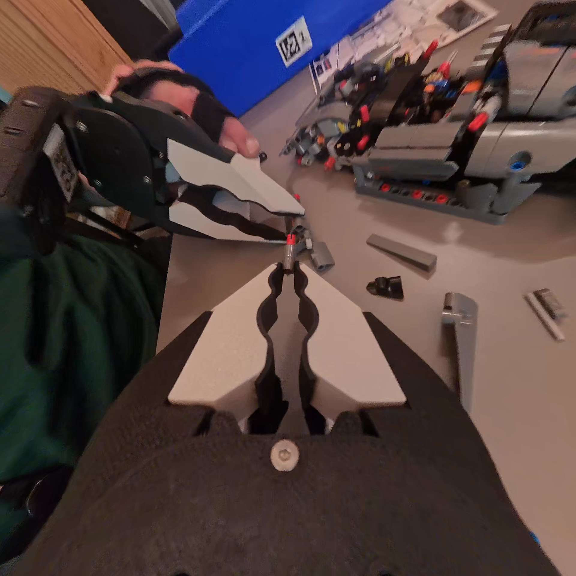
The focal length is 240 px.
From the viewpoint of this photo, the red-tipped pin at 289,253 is 141 mm away.
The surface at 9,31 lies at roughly 401 mm from the camera.
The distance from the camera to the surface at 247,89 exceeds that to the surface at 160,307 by 45 mm.
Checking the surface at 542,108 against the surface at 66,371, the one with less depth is the surface at 542,108.
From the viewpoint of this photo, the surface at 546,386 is 108 mm away.
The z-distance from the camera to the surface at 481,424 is 113 mm.
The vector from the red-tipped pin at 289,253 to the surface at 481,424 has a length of 126 mm.
